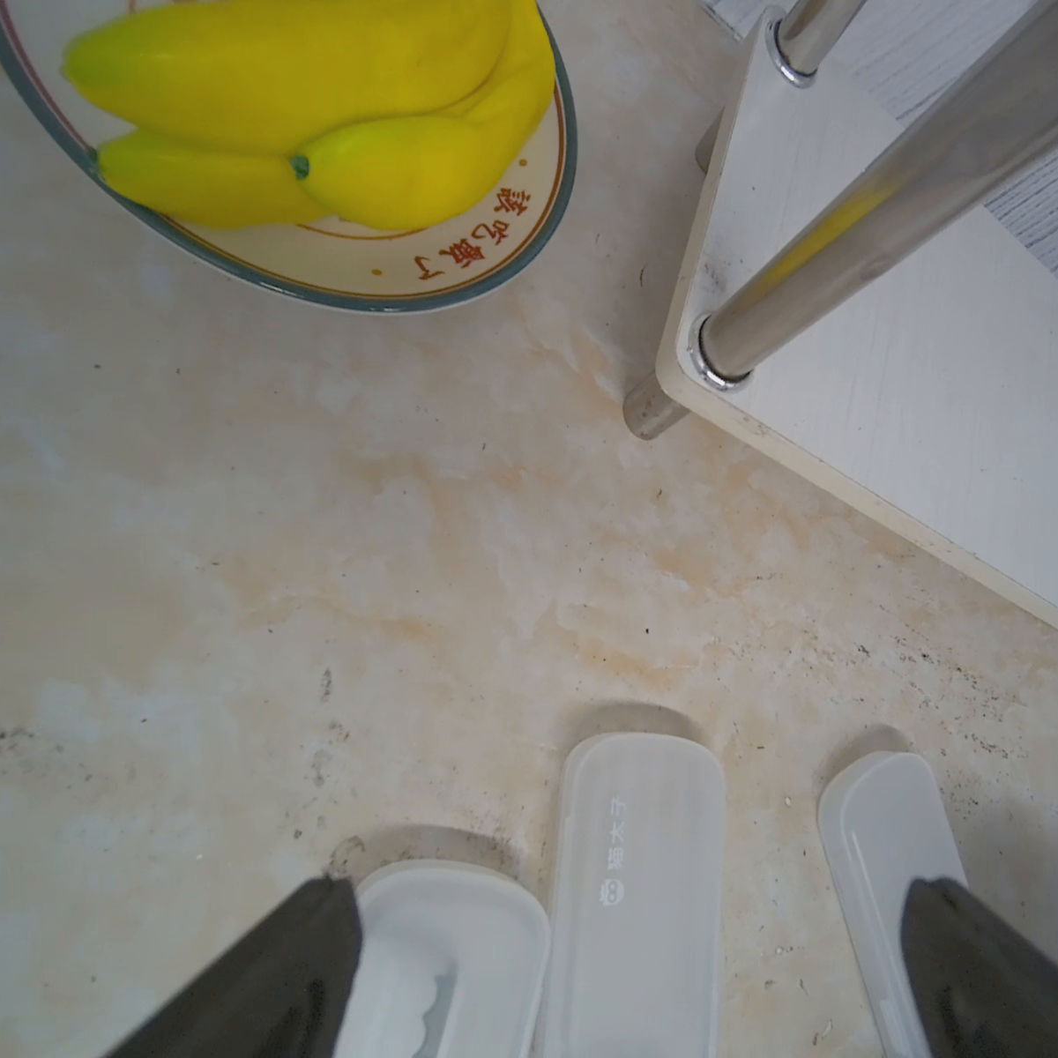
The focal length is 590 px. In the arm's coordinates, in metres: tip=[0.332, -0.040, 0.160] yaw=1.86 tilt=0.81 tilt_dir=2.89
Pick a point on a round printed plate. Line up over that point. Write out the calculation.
Round printed plate: at (330, 262)
Where the gripper would land: (430, 779)
Offset right in the image ≈ -0.049 m
Offset up in the image ≈ 0.176 m
Image right, in the arm's axes = (cos(yaw), sin(yaw)) = (cos(1.86), sin(1.86)) = (-0.285, 0.958)
Image up, in the arm's axes = (-sin(yaw), cos(yaw)) = (-0.958, -0.285)
Move = offset right × image right + offset up × image up = -0.049 × (-0.285, 0.958) + 0.176 × (-0.958, -0.285) = (-0.155, -0.097) m
Goal = tip + move = (0.332, -0.040) + (-0.155, -0.097) = (0.177, -0.137) m
Length of the move = √((-0.155)² + (-0.097)²) = 0.183 m
Lined up to begin with (within 0.02 m)? 0.183 ≥ 0.02, so no
